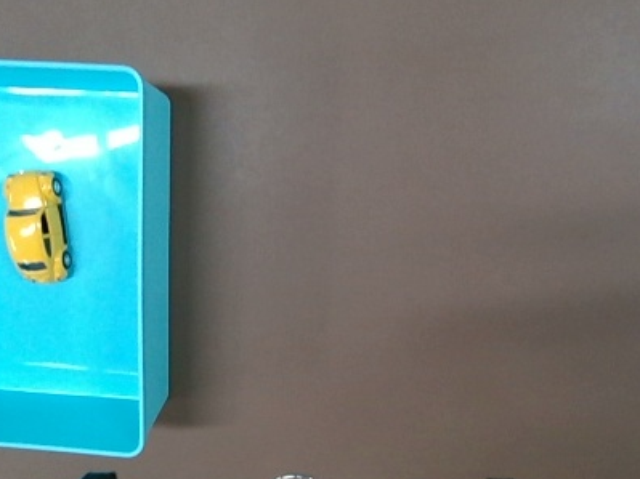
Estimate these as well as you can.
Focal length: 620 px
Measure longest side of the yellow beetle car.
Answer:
10cm.
